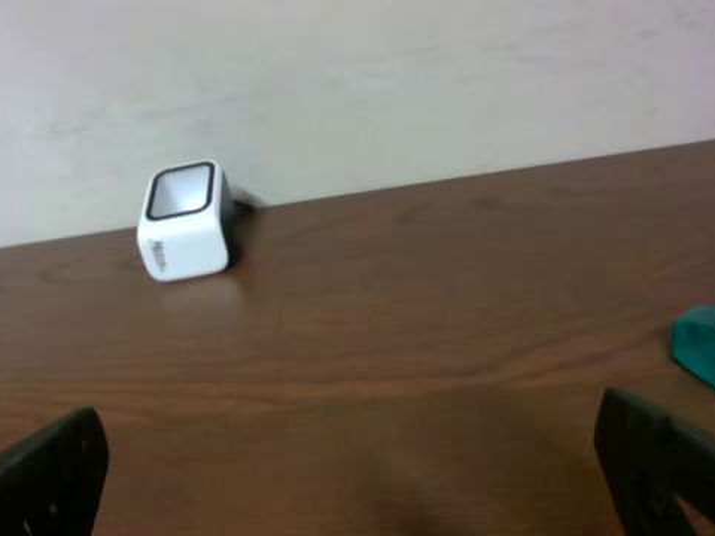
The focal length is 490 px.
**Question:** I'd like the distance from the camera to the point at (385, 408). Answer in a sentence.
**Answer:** The estimated depth of the point at (385, 408) from the camera is 12.4 in.

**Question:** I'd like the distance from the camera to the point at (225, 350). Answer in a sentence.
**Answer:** The estimated depth of the point at (225, 350) from the camera is 15.3 in.

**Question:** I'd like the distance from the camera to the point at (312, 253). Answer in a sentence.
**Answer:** The estimated depth of the point at (312, 253) from the camera is 20.0 in.

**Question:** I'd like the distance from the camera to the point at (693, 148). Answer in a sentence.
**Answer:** The estimated depth of the point at (693, 148) from the camera is 22.6 in.

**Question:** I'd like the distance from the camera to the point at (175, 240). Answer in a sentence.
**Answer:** The estimated depth of the point at (175, 240) from the camera is 17.7 in.

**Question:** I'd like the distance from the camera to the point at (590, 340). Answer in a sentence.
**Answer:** The estimated depth of the point at (590, 340) from the camera is 13.3 in.

